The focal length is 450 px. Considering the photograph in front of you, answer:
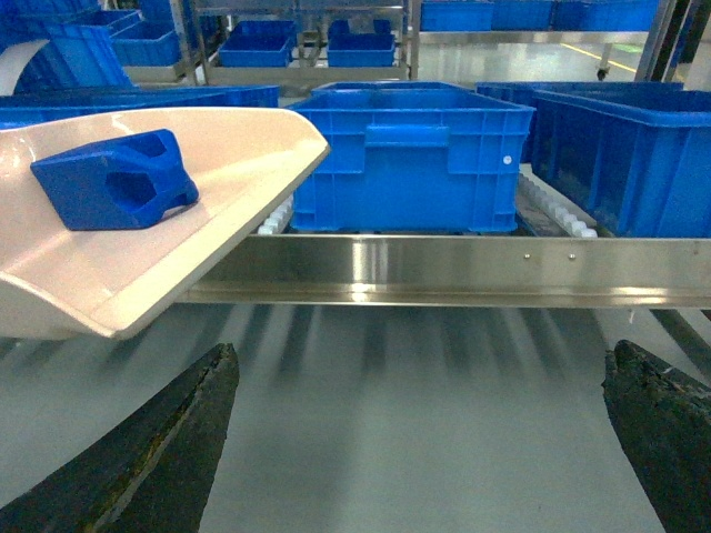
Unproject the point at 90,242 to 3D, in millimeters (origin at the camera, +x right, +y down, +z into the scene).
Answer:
(-170, -21, 274)

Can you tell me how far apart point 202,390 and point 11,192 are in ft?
0.90

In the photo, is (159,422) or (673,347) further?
(673,347)

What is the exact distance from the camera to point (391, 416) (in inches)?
30.28

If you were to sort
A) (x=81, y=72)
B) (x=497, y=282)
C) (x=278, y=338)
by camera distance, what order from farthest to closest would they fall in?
(x=81, y=72)
(x=278, y=338)
(x=497, y=282)

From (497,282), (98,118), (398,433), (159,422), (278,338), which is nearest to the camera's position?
(159,422)

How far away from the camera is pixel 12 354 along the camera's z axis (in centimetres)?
92.5

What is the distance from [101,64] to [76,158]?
1.25 meters

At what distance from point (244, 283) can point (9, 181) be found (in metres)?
0.31

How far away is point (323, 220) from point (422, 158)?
155 mm

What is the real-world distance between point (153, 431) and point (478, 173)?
55.2 centimetres

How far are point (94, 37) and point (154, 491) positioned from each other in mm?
1518

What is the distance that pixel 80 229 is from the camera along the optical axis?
0.28m

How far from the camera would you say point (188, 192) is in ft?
0.95

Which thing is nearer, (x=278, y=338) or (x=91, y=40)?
(x=278, y=338)

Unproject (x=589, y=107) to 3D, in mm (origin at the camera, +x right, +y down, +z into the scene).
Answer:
(349, -263, 683)

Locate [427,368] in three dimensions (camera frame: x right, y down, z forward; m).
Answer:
(0.121, 0.177, 0.855)

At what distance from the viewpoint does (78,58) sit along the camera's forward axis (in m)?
1.17

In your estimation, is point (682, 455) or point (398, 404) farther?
point (398, 404)

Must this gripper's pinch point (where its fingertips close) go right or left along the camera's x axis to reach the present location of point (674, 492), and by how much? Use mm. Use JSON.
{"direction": "right", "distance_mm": 44}

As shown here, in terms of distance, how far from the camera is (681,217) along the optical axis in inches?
21.81

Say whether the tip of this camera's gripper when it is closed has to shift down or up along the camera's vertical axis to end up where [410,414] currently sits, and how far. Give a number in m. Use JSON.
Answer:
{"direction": "down", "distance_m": 0.219}

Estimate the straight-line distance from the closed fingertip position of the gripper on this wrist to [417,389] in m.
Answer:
0.74

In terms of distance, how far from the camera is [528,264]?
0.55 metres

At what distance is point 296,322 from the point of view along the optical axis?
0.97 m

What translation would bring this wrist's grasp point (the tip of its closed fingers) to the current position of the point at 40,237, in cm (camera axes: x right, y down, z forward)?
(-21.2, -4.8, 17.4)

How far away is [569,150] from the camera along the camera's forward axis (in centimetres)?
77.9
